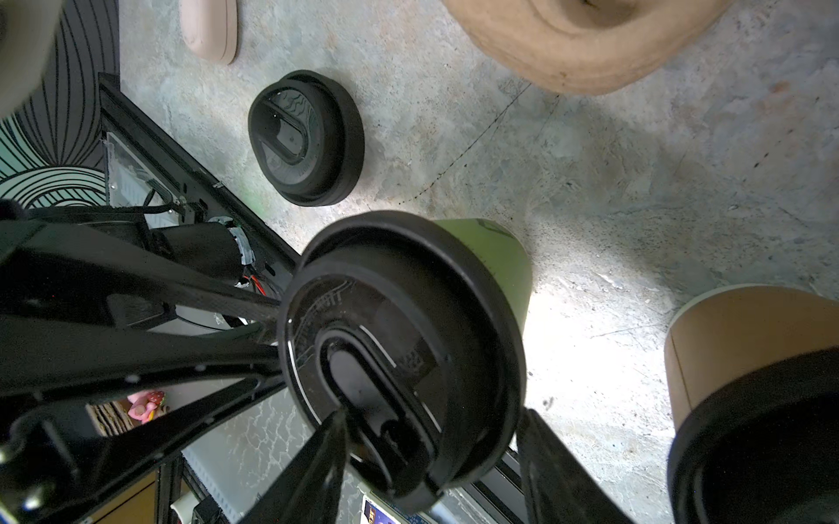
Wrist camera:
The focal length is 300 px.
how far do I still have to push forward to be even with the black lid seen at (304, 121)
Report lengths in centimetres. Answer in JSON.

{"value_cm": 15.5}

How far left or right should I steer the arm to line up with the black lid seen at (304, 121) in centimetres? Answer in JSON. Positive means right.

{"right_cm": -8.3}

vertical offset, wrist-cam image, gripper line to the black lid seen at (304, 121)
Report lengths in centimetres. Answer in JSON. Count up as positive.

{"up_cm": 7.5}

